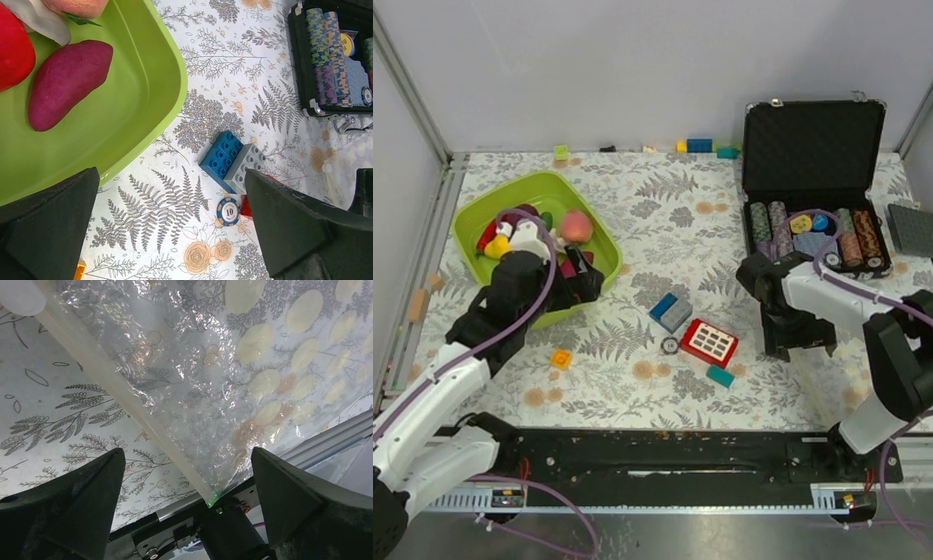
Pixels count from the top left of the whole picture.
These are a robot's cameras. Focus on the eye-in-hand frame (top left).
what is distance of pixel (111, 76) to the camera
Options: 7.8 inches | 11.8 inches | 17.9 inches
11.8 inches

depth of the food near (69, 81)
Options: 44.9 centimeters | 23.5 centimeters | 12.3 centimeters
23.5 centimeters

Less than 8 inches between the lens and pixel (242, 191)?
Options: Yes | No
No

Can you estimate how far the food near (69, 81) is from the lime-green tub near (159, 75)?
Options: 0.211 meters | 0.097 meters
0.097 meters

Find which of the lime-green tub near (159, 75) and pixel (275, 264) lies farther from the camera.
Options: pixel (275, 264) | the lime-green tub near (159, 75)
the lime-green tub near (159, 75)

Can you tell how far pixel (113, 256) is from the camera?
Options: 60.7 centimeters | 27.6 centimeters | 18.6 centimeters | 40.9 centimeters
27.6 centimeters

